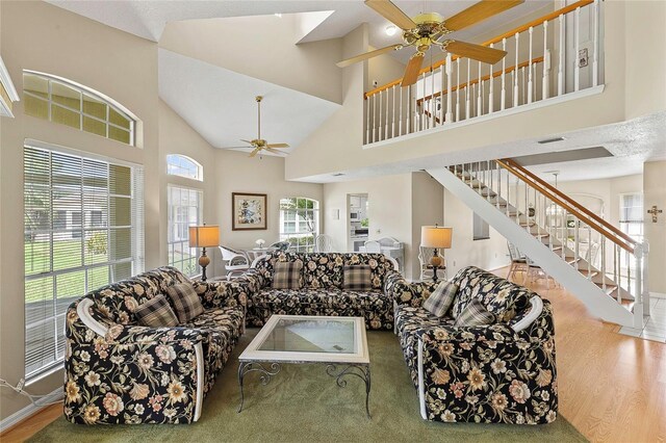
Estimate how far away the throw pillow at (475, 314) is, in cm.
245.5
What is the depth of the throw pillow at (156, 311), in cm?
255.8
